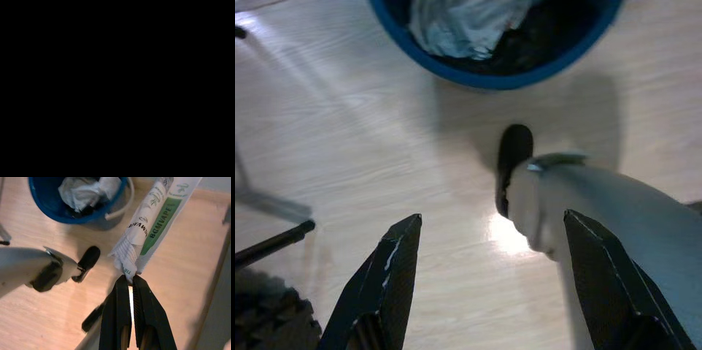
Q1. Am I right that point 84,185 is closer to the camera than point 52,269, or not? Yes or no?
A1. no

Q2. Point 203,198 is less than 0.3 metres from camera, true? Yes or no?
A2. no

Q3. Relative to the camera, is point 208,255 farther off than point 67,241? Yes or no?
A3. no

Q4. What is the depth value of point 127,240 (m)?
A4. around 0.100 metres

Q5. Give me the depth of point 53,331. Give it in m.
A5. around 0.667 metres

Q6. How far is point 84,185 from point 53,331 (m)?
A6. around 0.631 metres

